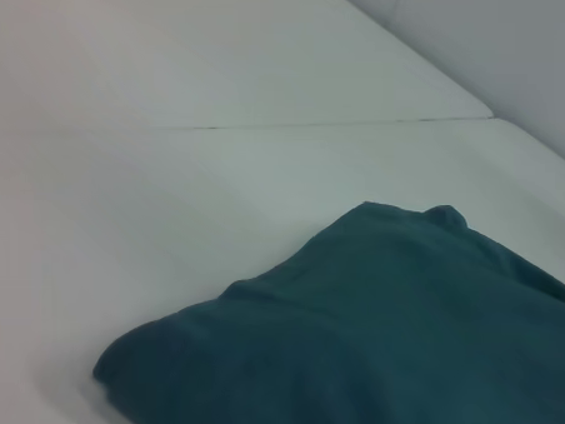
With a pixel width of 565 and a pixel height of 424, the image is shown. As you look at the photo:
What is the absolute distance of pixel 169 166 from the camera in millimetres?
462

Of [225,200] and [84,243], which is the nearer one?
[84,243]

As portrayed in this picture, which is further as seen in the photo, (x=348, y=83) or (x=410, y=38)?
(x=410, y=38)

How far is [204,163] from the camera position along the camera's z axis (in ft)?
1.59

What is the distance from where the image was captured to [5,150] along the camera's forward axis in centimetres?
40.5

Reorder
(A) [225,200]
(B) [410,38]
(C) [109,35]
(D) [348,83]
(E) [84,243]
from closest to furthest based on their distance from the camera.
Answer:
(E) [84,243] → (A) [225,200] → (C) [109,35] → (D) [348,83] → (B) [410,38]

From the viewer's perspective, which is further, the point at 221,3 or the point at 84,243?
the point at 221,3

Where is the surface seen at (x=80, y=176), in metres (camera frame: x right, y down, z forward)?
(-0.108, -0.019, 0.414)

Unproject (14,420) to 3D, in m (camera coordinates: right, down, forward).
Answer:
(-0.095, 0.074, 0.271)

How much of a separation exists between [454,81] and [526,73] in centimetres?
9.1

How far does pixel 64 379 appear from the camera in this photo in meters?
0.29

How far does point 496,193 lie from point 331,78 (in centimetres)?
19.0

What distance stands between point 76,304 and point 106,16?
343 millimetres

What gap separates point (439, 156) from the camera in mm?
676

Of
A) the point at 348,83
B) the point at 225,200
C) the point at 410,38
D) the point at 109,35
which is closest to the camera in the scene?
the point at 225,200

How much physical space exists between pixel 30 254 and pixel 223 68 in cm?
32.0

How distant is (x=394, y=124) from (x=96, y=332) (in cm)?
43.5

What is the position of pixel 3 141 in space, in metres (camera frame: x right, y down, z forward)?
(-0.147, -0.037, 0.411)

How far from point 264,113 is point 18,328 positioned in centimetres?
32.0

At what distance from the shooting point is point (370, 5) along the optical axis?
99.3 cm

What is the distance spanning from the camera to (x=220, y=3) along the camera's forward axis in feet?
2.51

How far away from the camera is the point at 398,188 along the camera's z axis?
58.1cm

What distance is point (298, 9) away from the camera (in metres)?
0.87
